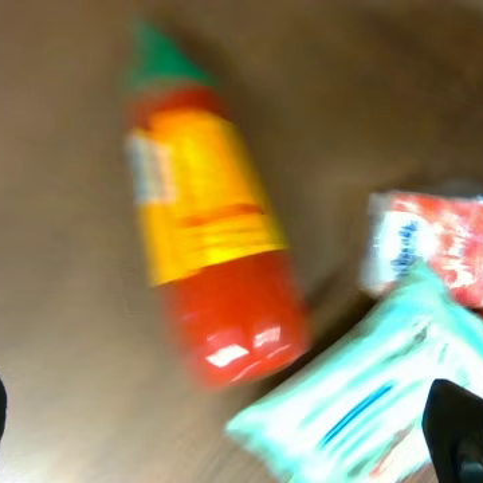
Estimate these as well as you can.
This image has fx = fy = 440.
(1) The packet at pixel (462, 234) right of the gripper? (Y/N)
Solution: Y
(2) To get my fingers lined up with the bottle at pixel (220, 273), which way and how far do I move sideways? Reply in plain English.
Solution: About 0.2 cm right.
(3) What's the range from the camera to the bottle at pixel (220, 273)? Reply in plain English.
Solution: Roughly 19.2 cm from the viewpoint.
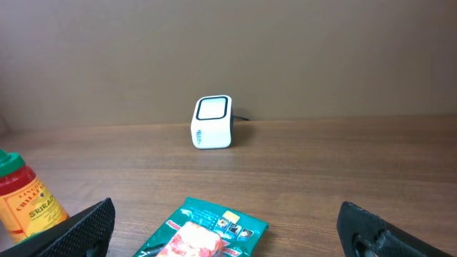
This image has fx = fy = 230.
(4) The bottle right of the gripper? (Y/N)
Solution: N
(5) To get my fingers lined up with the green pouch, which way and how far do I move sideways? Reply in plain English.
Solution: About 1.7 cm right.
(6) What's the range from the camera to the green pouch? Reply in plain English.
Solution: Roughly 29.3 cm from the viewpoint.
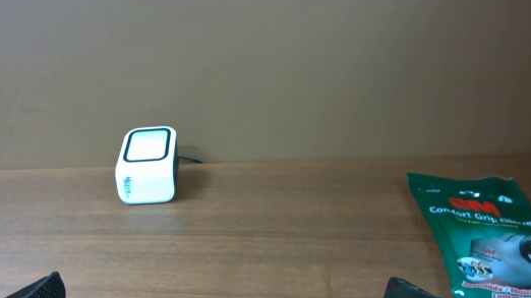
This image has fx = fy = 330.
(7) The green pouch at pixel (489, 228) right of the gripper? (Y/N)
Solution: Y
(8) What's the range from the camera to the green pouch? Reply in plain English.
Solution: Roughly 39.2 cm from the viewpoint.
